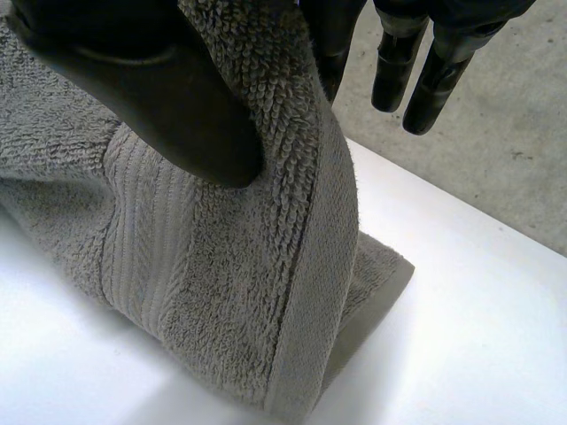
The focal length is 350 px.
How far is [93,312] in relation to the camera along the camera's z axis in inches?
9.90

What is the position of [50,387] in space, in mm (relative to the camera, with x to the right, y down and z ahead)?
(-140, 109, 211)

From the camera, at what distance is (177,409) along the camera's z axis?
221 mm

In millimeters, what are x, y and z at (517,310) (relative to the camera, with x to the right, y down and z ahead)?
(277, 118, 404)

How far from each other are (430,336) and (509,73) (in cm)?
44.0

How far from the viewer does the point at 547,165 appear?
0.534m

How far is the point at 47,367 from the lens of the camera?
218mm

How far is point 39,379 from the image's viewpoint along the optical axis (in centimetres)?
21.3

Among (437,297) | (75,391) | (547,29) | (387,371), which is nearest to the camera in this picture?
(75,391)

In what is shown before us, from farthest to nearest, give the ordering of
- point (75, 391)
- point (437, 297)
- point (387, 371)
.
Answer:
point (437, 297), point (387, 371), point (75, 391)

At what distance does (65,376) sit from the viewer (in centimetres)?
21.8

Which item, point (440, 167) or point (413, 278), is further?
point (440, 167)

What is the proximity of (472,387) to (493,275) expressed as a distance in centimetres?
19.6

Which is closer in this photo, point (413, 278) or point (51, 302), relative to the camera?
point (51, 302)

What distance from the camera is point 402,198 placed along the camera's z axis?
54.6 cm

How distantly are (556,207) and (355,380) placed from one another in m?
0.478

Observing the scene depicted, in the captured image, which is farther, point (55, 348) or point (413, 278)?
point (413, 278)

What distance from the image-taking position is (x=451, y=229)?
1.685 feet

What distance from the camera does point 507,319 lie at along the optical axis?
1.264 feet

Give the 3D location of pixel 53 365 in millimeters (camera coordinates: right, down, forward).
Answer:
(-145, 100, 221)

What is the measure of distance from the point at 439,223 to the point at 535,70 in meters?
0.268

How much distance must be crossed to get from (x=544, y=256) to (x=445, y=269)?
0.223 meters

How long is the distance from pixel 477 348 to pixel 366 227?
17.9 cm
